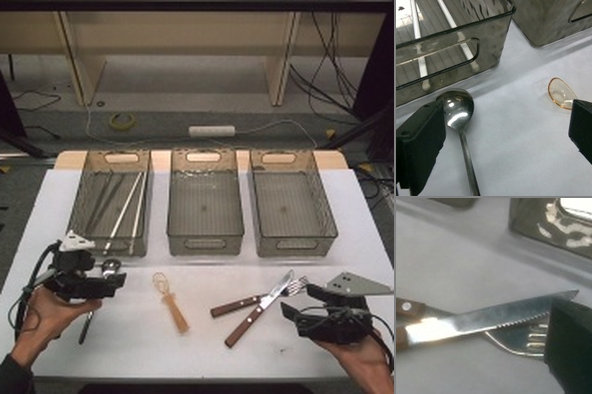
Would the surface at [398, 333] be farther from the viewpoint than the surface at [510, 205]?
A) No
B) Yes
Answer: A) No
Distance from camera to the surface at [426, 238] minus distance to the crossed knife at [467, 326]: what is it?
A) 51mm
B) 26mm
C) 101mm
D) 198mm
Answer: A) 51mm
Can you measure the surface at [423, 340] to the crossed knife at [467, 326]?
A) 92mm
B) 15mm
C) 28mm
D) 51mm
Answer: C) 28mm
